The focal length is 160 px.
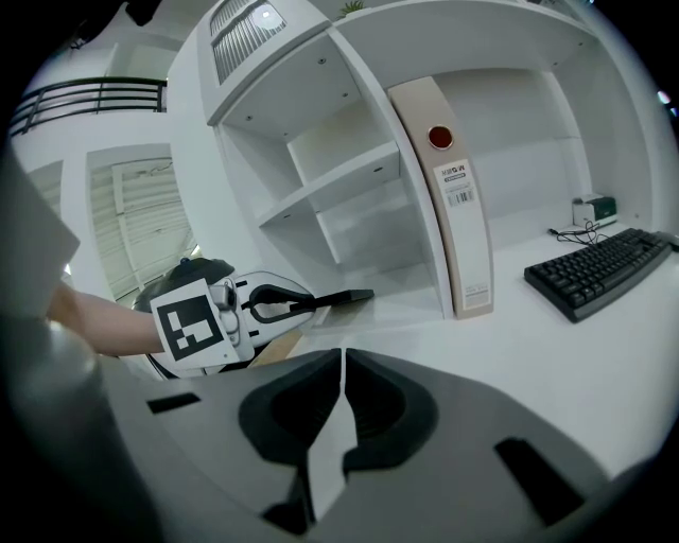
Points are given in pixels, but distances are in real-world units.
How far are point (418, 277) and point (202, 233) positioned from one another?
1.264m

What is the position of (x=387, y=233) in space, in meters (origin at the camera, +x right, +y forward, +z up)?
(0.146, 0.497, 0.121)

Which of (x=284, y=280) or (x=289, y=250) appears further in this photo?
(x=289, y=250)

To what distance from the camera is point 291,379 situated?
0.210 ft

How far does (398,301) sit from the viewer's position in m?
0.304

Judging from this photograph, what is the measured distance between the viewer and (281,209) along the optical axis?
0.238 metres

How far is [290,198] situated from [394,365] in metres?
0.245

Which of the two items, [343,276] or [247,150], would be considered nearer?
[247,150]

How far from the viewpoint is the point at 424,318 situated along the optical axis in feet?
0.772

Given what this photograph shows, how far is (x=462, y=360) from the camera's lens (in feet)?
0.491

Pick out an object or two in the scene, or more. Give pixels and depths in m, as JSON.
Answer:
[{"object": "white shelf", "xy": [349, 171], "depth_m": 0.186}]

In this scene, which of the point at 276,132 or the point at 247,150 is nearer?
the point at 247,150

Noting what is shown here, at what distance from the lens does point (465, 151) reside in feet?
0.413

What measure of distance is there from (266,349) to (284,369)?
0.510 metres

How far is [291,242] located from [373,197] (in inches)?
11.89

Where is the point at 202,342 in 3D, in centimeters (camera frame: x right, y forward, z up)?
(-13.1, 11.3, -6.6)

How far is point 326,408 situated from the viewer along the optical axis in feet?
0.277

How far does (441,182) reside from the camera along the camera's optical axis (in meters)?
0.150
